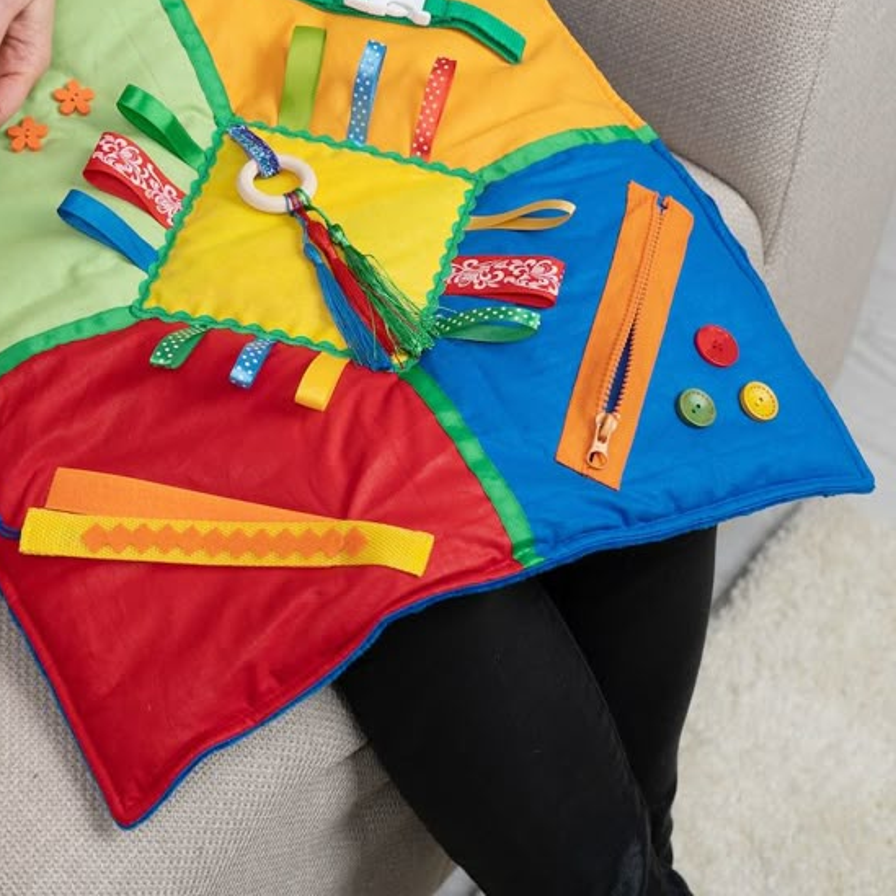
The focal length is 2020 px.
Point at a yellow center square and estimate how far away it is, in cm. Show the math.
Pixel: (271, 247)
Endpoints: (147, 283), (474, 195)
Size in pixels = √((474 − 147)² + (283 − 195)²) = 339 px
Real size ≈ 19.4 cm
Depth = focal length × real size / size in pixels = 2020 × 19.4 / 339 = 115.6 cm
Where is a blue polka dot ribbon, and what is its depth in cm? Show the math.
Pixel: (366, 90)
Endpoints: (354, 142), (376, 41)
Size in pixels = √((376 − 354)² + (142 − 41)²) = 103 px
Real size ≈ 6.2 cm
Depth = focal length × real size / size in pixels = 2020 × 6.2 / 103 = 121.6 cm
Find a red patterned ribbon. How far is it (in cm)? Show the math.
Pixel: (506, 278)
Endpoints: (451, 275), (562, 283)
Size in pixels = √((562 − 451)² + (283 − 275)²) = 111 px
Real size ≈ 6.3 cm
Depth = focal length × real size / size in pixels = 2020 × 6.3 / 111 = 114.6 cm
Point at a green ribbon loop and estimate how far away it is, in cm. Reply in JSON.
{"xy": [434, 4], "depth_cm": 124.5}
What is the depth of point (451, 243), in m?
1.171
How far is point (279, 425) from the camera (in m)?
1.090
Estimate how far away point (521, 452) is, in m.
1.080
